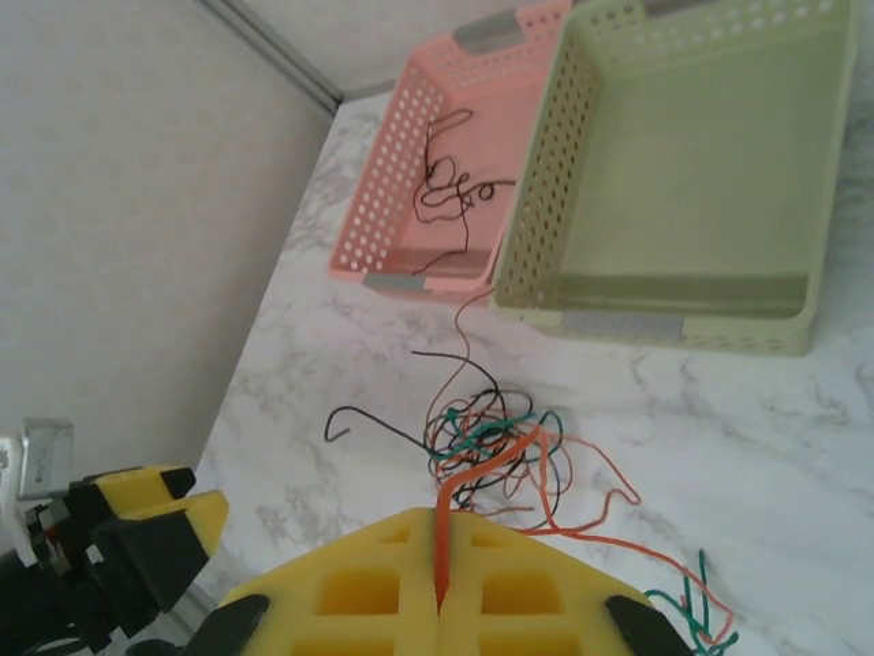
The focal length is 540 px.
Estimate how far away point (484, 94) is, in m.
0.62
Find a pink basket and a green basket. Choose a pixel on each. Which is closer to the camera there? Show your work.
Pink basket: pixel (469, 69), depth ≈ 60.6 cm
Green basket: pixel (675, 194), depth ≈ 43.6 cm
Comparison: 43.6 < 60.6
Answer: green basket
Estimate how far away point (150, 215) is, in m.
0.72
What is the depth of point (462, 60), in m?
0.60
